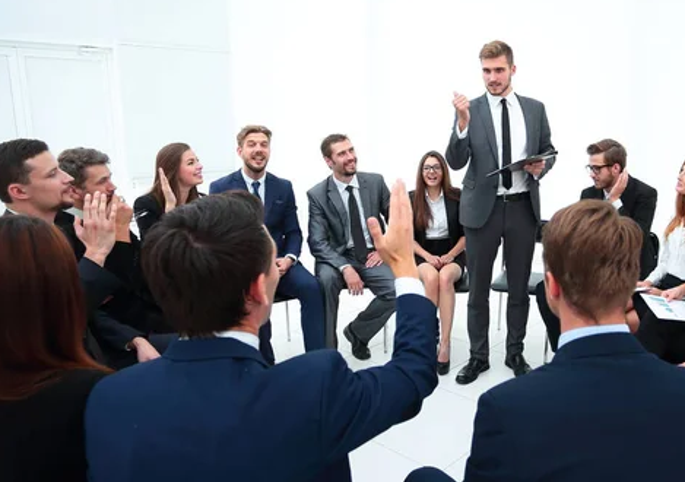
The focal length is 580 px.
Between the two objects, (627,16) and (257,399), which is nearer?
(257,399)

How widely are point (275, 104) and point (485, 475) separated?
17.6 feet

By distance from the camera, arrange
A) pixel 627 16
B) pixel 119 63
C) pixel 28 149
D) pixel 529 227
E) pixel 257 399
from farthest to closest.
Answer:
pixel 119 63 → pixel 627 16 → pixel 529 227 → pixel 28 149 → pixel 257 399

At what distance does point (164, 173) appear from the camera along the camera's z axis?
3.09 meters

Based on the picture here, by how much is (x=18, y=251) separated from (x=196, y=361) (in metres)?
0.45

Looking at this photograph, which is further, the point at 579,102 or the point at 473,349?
the point at 579,102

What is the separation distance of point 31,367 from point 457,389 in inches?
94.5

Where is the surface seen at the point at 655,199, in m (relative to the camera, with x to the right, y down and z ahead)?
(1.80, -0.24, 3.36)

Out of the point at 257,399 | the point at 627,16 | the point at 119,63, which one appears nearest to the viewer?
the point at 257,399

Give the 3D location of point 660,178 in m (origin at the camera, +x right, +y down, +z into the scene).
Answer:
(2.32, -0.45, 4.25)

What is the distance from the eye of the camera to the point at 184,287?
1.02m

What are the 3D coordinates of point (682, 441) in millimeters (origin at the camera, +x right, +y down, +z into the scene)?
(566, 334, 952)

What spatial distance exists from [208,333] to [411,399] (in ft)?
1.30

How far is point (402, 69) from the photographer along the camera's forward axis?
5.74 meters

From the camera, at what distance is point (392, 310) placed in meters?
3.55

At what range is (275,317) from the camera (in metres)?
4.49

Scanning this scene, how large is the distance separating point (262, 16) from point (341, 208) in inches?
123

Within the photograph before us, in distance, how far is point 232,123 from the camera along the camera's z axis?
20.2ft

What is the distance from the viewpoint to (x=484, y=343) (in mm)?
3217

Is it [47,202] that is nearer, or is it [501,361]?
[47,202]

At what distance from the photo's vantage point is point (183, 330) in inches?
40.7

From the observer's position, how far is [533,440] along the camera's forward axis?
0.93 metres

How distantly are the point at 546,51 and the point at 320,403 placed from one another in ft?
14.7
